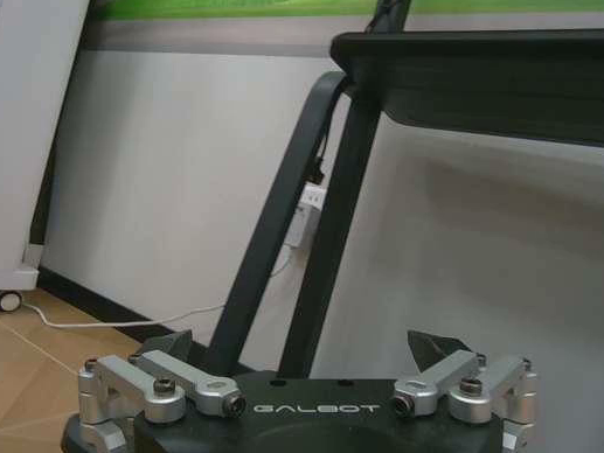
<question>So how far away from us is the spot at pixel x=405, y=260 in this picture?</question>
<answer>792 mm</answer>
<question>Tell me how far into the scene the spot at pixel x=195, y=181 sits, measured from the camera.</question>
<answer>1035 mm</answer>
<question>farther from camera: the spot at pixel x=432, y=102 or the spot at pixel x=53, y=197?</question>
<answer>the spot at pixel x=53, y=197</answer>
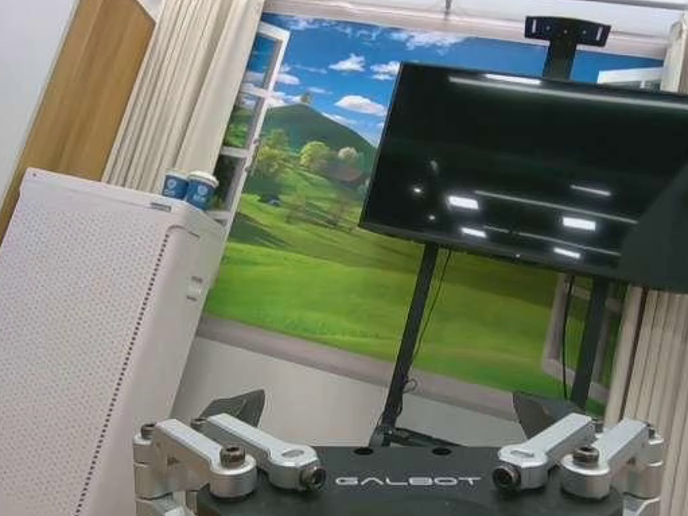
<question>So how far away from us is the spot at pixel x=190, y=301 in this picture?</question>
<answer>1632 mm</answer>
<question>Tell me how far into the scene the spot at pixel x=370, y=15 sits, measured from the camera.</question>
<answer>2076 mm</answer>
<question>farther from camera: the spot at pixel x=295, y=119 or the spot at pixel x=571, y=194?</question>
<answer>the spot at pixel x=295, y=119</answer>
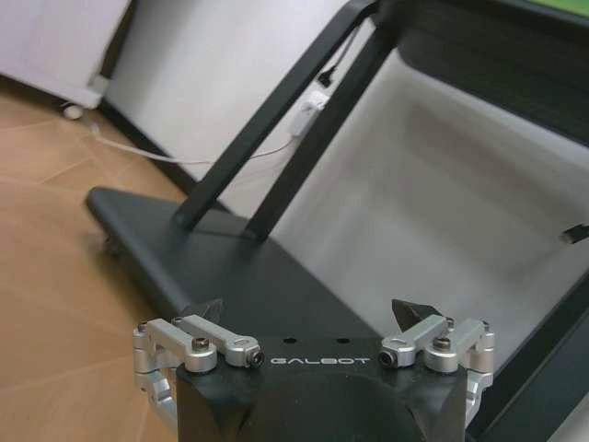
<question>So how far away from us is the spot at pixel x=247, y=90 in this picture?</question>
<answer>996 mm</answer>
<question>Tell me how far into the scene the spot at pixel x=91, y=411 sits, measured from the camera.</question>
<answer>342 mm</answer>
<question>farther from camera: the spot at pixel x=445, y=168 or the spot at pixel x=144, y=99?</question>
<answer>the spot at pixel x=144, y=99</answer>
